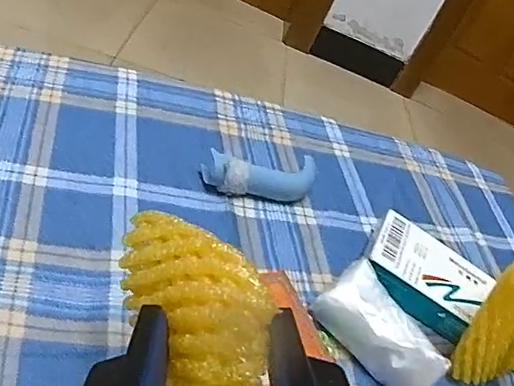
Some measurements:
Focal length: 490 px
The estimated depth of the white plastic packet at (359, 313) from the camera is 216 mm.
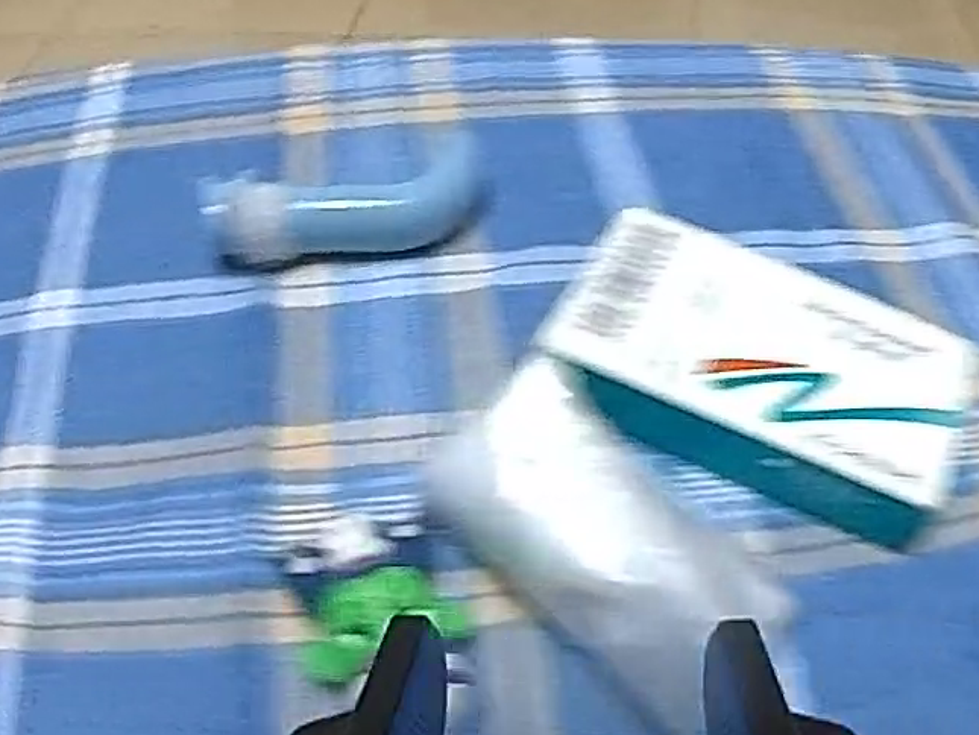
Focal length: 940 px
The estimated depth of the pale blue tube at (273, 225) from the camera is 208 mm.
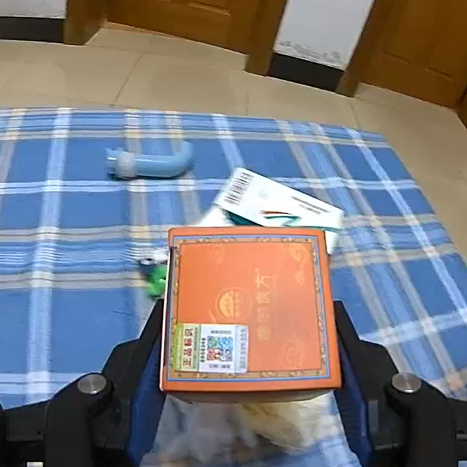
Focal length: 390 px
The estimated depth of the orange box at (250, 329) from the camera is 96 mm.
